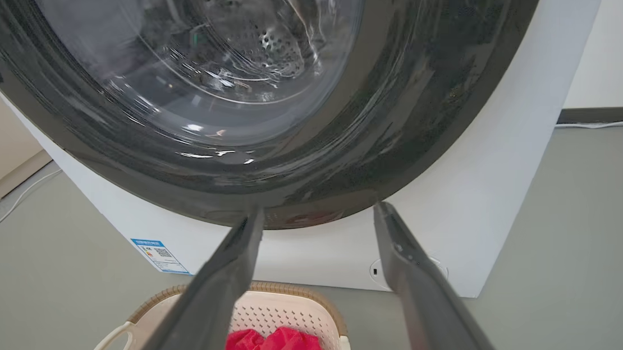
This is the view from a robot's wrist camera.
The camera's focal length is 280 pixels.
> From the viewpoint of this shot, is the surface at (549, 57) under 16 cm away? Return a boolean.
False
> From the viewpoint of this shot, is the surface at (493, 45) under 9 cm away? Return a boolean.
False
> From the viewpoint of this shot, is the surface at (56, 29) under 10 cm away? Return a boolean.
False
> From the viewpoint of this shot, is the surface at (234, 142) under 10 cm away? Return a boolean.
False
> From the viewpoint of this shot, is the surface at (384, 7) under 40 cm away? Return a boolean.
True
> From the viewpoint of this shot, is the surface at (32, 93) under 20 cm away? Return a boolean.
False
